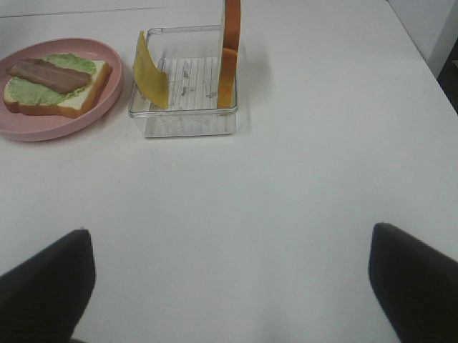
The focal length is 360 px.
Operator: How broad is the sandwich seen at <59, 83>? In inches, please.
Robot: About 5.2 in, judging by the image.
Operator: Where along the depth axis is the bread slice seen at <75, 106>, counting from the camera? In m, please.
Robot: Around 0.477 m.
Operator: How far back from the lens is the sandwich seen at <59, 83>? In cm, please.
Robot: Roughly 49.6 cm.
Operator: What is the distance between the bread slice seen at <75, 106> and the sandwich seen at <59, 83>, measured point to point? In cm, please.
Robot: Around 4.9 cm.
